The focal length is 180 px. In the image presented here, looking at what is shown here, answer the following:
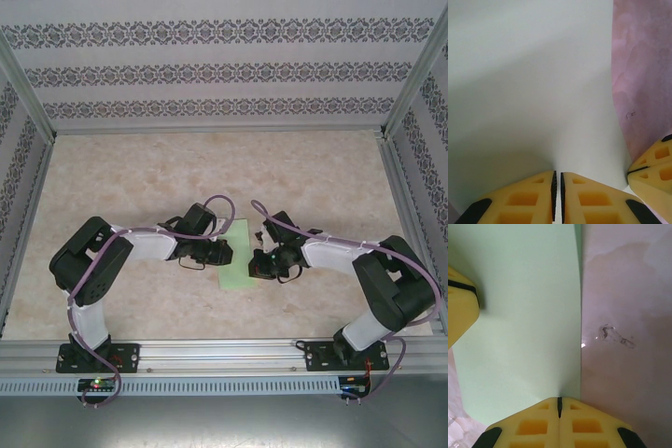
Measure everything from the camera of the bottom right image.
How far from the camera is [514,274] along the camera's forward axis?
0.083m

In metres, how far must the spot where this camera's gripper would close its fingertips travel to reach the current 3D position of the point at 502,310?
0.058

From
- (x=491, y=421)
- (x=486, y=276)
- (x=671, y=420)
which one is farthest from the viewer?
(x=491, y=421)

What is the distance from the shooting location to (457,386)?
15.4 cm

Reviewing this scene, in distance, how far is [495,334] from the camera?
10.4 cm

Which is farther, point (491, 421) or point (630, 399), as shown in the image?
point (491, 421)

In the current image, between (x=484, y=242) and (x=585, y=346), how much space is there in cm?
6.8

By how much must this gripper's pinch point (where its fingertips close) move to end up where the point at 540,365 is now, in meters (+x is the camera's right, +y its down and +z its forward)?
(-0.010, -0.021, 0.000)

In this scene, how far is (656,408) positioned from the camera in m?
0.068

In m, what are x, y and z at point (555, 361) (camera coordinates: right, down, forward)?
(-0.002, 0.012, 0.087)

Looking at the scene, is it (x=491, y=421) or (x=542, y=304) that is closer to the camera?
(x=542, y=304)

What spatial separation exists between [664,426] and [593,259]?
0.067 metres

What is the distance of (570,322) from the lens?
0.076 meters

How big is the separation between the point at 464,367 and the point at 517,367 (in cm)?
5.8

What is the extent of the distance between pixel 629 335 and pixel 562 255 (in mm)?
39

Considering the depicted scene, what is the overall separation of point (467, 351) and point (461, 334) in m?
0.038

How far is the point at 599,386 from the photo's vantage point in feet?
0.258

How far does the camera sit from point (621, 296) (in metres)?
0.062

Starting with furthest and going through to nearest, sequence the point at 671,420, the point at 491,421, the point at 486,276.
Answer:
the point at 491,421 → the point at 486,276 → the point at 671,420

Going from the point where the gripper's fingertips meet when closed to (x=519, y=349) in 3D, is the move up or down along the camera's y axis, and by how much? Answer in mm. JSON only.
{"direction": "up", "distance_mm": 29}

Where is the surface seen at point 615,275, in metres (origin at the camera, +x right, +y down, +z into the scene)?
(0.018, -0.020, 0.061)

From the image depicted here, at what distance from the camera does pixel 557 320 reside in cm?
7.9

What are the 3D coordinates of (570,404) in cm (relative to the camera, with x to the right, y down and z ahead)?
(0.5, 3.1, 8.1)

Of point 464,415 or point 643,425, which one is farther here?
point 464,415

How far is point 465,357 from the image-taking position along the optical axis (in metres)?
0.129

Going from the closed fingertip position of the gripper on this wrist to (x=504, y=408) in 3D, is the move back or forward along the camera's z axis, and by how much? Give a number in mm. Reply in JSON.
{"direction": "forward", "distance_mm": 31}

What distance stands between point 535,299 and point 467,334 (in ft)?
0.209
